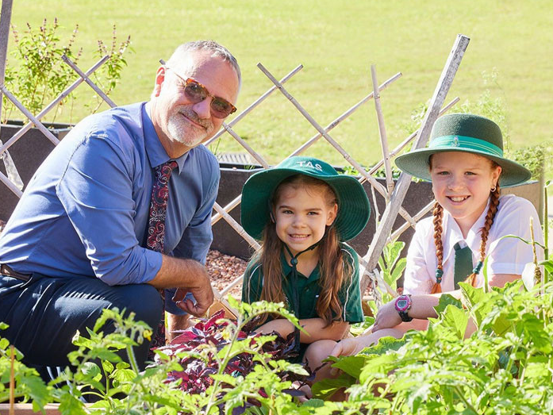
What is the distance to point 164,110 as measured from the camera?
96.8 inches

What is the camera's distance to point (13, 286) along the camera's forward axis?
7.90ft

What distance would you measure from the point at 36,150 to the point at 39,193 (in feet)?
9.00

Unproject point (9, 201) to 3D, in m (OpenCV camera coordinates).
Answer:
(-1.56, -0.04, 5.21)

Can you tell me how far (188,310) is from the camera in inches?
98.2

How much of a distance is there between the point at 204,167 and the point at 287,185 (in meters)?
0.48

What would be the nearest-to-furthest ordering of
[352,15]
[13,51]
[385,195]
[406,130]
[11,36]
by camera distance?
1. [385,195]
2. [406,130]
3. [13,51]
4. [11,36]
5. [352,15]

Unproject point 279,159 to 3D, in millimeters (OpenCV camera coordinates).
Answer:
(32, -466, 8640)

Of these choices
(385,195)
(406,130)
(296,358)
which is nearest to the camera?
(296,358)

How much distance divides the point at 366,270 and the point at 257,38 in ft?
42.5

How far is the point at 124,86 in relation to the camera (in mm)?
12507

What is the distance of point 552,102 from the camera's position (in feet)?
38.9

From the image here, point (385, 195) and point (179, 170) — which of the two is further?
point (385, 195)

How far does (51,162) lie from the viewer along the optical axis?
8.08 ft

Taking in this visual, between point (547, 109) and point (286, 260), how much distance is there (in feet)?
32.9

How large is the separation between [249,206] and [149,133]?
41 cm

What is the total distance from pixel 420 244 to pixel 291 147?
23.0ft

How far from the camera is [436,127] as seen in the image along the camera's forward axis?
7.73ft

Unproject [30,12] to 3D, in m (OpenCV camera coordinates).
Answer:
(-4.53, -3.59, 16.42)

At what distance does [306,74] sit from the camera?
13435 mm

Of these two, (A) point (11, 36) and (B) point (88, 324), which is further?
(A) point (11, 36)

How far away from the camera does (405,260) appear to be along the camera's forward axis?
246 centimetres
